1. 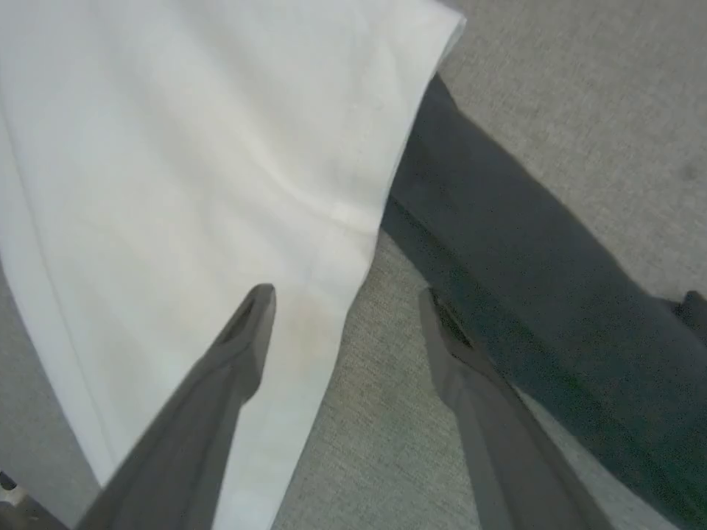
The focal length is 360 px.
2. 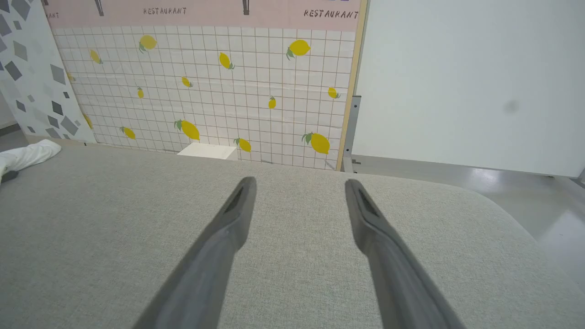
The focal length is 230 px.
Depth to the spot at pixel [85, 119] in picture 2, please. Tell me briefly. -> Approximately 1.125 meters.
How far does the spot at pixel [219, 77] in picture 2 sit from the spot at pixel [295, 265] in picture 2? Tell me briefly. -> Best guess: 0.846 meters.
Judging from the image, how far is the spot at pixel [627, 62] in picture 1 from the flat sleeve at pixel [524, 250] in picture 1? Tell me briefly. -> roughly 0.100 meters
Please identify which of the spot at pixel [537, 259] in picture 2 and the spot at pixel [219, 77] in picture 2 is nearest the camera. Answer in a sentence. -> The spot at pixel [537, 259] in picture 2 is in front.
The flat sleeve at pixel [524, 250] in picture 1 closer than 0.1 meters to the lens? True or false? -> false
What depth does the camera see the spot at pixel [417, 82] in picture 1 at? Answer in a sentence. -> Its depth is about 0.141 meters.
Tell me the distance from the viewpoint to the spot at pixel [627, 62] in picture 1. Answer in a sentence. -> That's 0.159 meters.
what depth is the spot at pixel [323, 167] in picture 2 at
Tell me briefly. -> About 1.027 meters from the camera.
